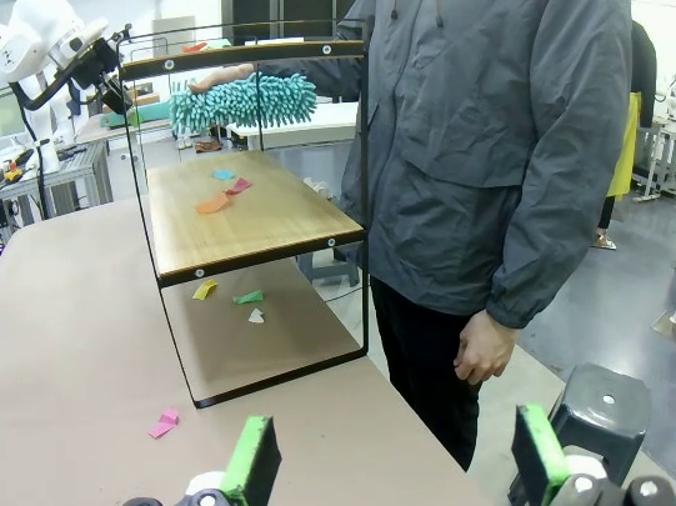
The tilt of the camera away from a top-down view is 64 degrees.
